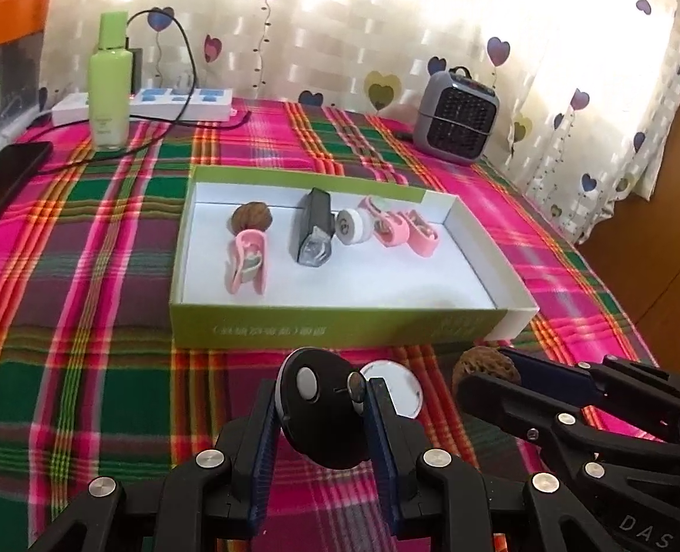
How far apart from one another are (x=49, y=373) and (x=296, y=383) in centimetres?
14.8

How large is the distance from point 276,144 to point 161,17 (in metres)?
0.339

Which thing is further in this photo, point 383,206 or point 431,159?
point 431,159

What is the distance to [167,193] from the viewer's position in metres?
0.277

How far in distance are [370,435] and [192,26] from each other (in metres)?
0.618

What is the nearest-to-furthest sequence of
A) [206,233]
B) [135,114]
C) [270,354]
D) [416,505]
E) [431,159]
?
[416,505] < [270,354] < [206,233] < [135,114] < [431,159]

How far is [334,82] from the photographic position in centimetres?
57.0

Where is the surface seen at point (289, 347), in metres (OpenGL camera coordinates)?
(-0.028, -0.040, -0.196)

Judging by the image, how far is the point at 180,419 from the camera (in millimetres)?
152

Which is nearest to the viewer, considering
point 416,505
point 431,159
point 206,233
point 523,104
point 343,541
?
point 416,505

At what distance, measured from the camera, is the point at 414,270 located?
0.940ft

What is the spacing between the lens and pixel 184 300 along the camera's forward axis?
0.202 metres

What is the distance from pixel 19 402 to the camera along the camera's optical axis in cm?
12.3

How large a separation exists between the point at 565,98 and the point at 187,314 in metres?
0.868

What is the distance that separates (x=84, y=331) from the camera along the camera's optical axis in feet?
0.553

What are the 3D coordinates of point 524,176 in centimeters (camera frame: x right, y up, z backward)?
(44.5, 24.3, -77.1)

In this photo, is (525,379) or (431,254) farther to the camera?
(431,254)

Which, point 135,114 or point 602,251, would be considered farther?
point 602,251

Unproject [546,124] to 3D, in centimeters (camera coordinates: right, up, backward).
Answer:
(47.4, 35.2, -67.7)

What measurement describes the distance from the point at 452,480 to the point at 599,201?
1057 mm

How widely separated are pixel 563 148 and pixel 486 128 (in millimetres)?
531

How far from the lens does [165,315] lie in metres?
0.192

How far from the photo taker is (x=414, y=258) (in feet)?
0.973
